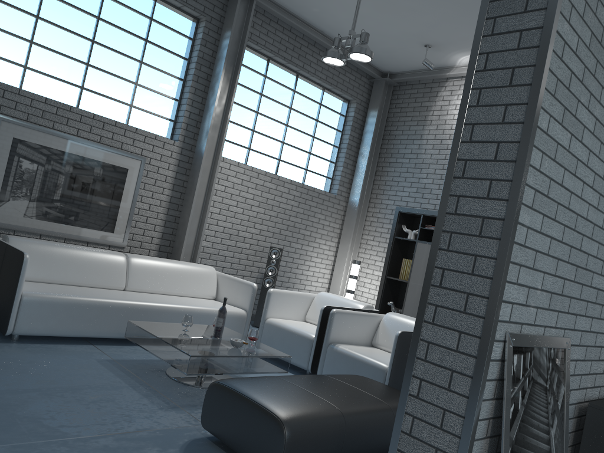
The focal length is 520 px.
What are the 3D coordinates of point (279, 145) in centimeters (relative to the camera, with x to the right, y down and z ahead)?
(-31, -114, 733)

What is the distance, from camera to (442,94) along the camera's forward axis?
7.54m

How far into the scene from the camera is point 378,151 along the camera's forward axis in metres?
8.06

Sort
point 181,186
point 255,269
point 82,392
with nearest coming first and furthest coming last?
point 82,392, point 181,186, point 255,269

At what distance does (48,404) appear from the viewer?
283cm

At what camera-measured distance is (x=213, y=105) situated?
5.97 meters

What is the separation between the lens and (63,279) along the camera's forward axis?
4514 millimetres

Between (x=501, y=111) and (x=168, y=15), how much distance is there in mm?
5008

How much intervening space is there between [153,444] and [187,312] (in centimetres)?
217

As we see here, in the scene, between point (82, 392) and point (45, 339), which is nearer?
point (82, 392)

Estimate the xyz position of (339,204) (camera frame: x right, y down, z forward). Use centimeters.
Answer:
(57, -34, 803)

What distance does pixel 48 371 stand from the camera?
132 inches

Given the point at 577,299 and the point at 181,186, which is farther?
the point at 181,186

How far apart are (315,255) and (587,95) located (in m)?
5.79

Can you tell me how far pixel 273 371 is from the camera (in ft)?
12.6

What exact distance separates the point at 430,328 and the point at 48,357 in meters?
2.83

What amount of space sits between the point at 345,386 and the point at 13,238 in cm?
302

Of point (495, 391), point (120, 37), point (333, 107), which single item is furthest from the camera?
point (333, 107)

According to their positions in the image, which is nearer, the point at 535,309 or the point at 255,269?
the point at 535,309

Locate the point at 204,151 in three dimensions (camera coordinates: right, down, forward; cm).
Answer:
(-111, -85, 593)

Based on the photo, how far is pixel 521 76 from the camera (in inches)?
76.1

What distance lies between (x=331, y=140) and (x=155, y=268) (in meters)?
3.84

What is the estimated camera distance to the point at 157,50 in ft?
19.4
